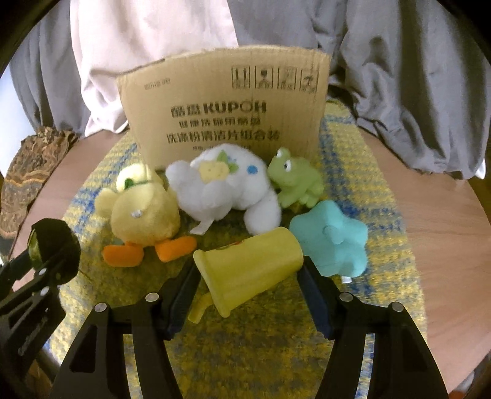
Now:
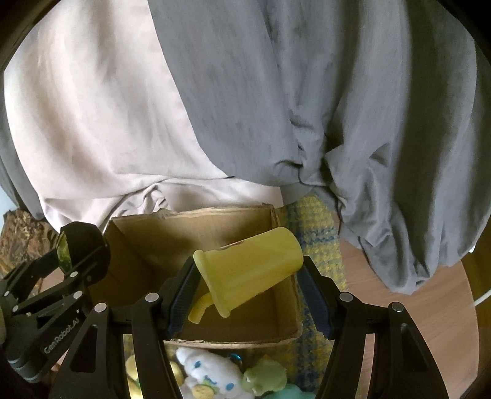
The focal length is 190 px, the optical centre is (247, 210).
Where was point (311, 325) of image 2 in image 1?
[339, 164]
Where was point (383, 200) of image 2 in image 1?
[391, 97]
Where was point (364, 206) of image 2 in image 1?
[375, 99]
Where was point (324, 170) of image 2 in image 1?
[340, 72]
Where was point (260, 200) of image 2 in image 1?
hidden
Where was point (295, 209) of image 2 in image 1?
hidden
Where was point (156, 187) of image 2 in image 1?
hidden
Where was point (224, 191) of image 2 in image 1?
hidden
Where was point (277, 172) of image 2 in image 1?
hidden
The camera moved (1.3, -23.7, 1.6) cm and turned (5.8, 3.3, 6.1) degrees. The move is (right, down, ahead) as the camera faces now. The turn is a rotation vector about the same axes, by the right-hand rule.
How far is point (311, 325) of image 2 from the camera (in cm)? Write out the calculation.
Same point in image 1: (339, 164)
Lens distortion: too large to triangulate
Depth: about 24.7 cm
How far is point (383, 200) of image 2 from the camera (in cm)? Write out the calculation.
Same point in image 1: (391, 97)
Lens distortion: too large to triangulate
Depth: about 30.3 cm
